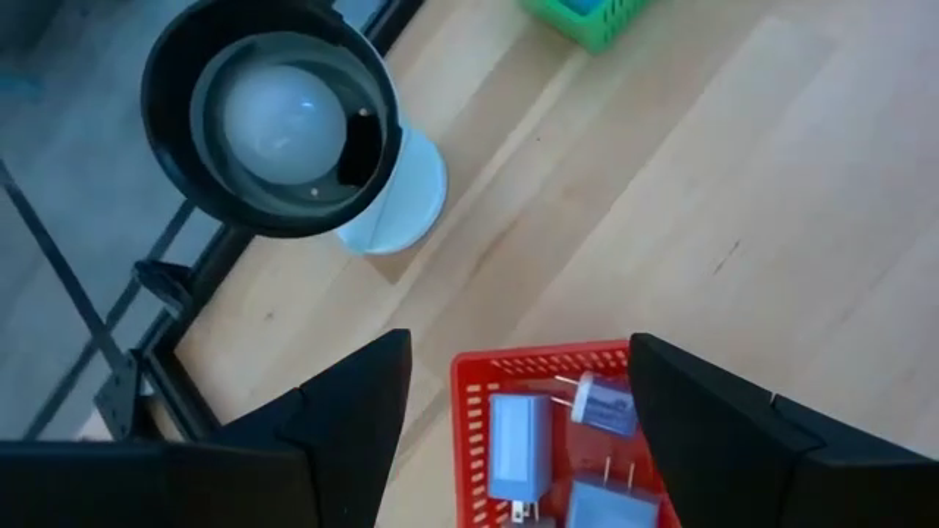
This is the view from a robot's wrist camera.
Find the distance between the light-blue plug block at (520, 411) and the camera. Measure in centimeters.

25.6 cm.

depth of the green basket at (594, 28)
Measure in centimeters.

Approximately 29.9 cm.

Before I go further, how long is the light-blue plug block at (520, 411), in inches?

Best guess, 2.1 in.

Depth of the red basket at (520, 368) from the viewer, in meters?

It's about 0.282 m away.

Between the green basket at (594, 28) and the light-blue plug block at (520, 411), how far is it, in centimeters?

Around 23.9 cm.

